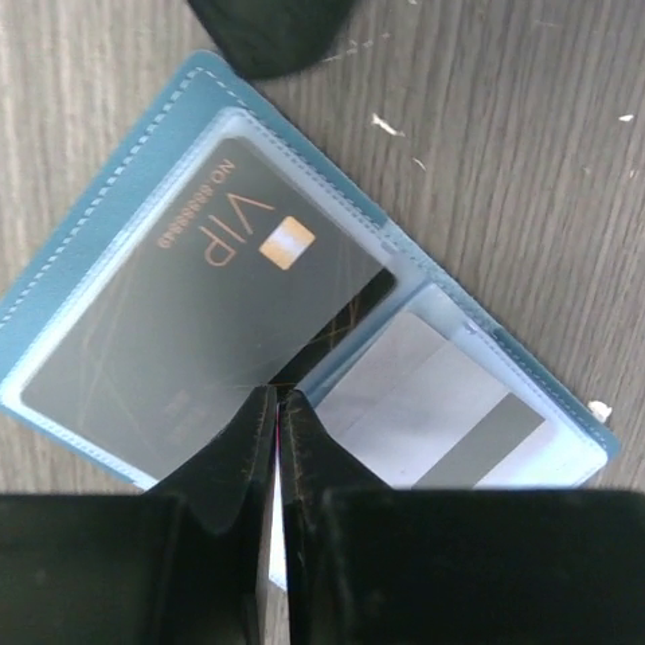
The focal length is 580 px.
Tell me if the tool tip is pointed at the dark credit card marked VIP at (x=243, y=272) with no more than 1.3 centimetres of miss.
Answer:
nope
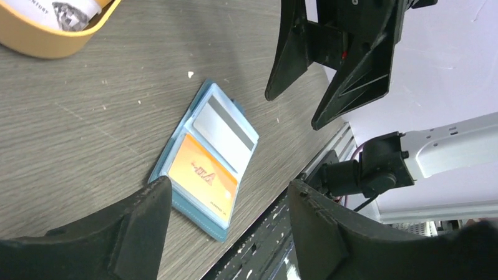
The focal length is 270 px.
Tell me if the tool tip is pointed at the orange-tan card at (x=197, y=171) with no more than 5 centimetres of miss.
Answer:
nope
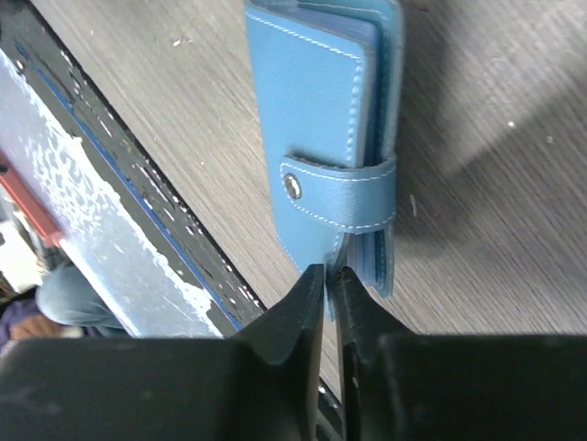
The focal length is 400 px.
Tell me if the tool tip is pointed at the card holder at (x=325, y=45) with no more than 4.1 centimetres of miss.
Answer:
nope
